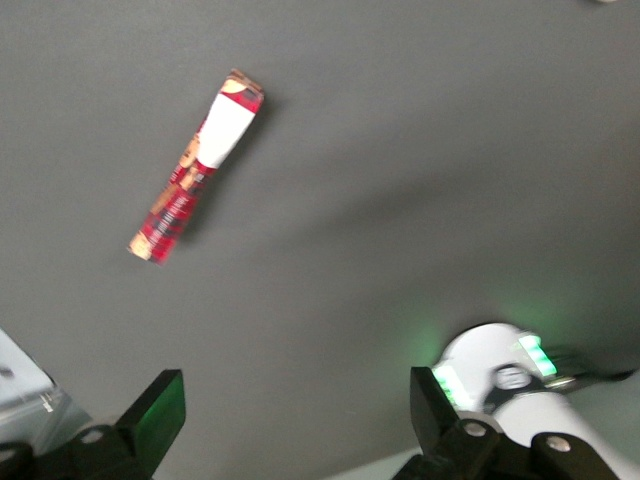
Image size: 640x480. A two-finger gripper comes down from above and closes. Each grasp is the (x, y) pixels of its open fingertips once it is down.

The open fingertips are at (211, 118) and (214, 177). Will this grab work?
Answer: No

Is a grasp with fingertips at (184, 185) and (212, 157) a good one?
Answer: No

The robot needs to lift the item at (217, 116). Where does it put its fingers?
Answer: [[176, 160], [216, 184]]

